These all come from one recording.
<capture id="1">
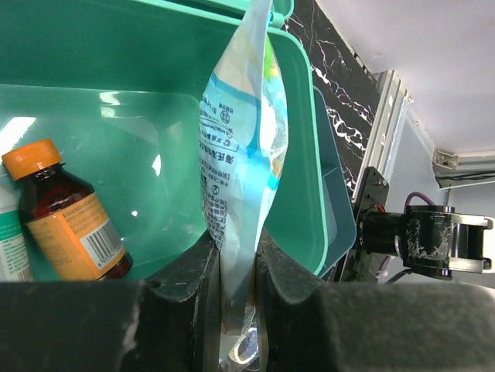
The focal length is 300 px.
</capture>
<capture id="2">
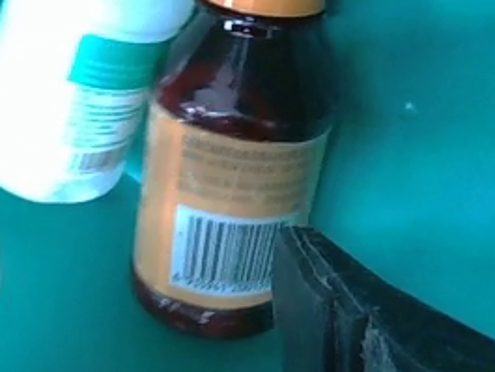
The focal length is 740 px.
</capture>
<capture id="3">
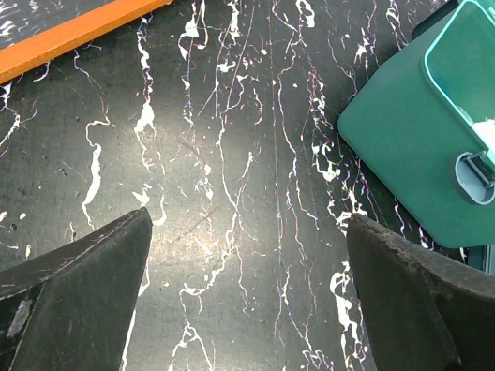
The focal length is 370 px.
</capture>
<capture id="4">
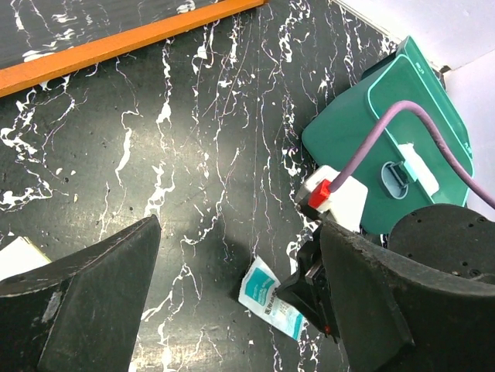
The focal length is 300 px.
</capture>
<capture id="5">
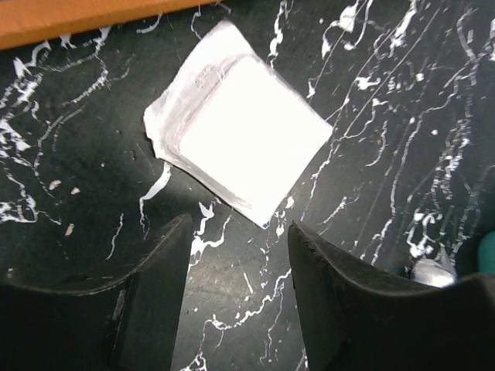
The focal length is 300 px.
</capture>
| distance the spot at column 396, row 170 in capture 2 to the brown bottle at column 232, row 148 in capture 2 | 5.2 centimeters |
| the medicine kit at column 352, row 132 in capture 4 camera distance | 38.2 centimeters |
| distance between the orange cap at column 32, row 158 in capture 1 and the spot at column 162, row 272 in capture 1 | 14.1 centimeters |
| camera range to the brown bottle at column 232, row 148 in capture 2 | 16.2 centimeters |
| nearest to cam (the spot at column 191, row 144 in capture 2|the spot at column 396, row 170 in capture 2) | the spot at column 191, row 144 in capture 2 |
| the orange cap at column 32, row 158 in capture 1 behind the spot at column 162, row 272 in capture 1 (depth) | 9.1 centimeters |
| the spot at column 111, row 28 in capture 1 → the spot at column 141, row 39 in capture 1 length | 1.9 centimeters |
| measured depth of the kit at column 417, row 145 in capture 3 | 34.0 centimeters |
